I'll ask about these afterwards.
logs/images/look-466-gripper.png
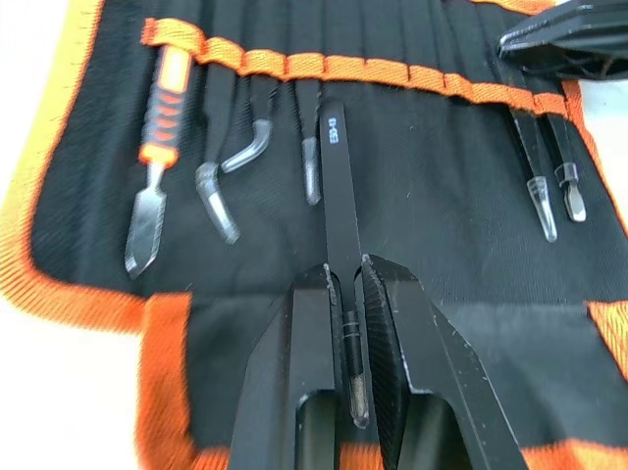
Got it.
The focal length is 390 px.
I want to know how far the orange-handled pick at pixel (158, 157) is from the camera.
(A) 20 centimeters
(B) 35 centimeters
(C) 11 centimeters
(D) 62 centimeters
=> C
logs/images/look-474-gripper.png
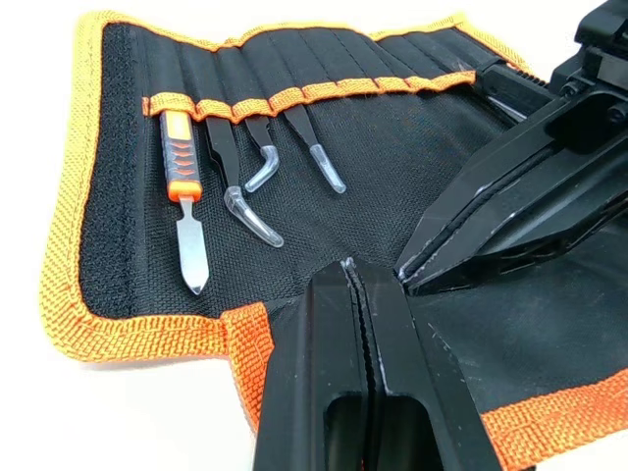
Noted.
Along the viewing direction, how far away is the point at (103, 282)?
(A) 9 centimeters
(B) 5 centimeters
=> A
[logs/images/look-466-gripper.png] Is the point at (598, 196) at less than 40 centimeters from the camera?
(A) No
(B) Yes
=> B
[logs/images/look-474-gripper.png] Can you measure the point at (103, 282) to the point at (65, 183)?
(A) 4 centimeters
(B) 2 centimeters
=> A
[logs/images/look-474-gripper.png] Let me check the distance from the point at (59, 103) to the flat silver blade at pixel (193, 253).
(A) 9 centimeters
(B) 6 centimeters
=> A
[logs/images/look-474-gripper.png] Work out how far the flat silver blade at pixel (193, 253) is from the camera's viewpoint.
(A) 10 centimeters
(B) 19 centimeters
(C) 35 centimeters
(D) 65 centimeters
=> A
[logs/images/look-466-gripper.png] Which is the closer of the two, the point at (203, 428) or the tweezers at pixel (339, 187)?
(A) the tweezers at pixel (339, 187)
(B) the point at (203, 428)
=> B
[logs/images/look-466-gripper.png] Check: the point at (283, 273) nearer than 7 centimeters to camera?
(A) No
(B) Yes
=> A
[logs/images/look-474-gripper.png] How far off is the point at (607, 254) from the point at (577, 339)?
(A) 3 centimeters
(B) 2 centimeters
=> A
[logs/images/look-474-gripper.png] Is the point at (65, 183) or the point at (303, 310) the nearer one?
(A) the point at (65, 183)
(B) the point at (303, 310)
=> B
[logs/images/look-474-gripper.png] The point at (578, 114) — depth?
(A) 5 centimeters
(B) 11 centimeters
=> B
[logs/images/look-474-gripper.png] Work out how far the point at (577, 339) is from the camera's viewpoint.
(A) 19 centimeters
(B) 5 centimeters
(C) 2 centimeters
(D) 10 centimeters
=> D
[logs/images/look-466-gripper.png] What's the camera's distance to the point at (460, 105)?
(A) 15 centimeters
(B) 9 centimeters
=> A
